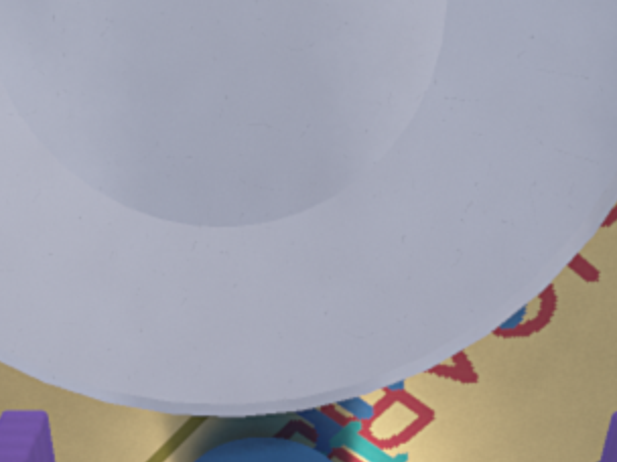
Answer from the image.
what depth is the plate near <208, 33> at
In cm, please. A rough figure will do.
12 cm
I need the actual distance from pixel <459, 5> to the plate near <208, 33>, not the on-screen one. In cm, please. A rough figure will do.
4 cm
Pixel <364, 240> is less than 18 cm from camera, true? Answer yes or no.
yes
